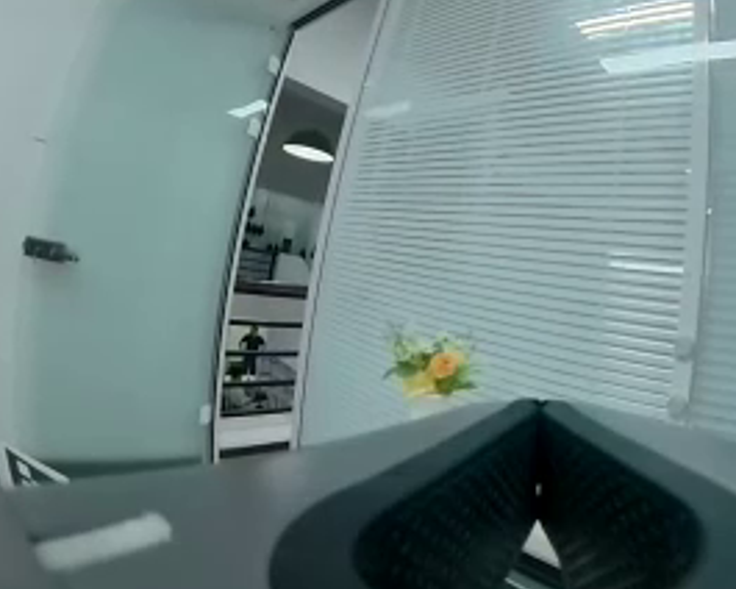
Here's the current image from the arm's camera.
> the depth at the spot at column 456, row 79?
99.5 centimeters
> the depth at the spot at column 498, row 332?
84.1 centimeters
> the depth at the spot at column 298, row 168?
245.3 centimeters
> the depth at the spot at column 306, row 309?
143.9 centimeters
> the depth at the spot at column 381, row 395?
112.6 centimeters
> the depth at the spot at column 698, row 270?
50.3 centimeters
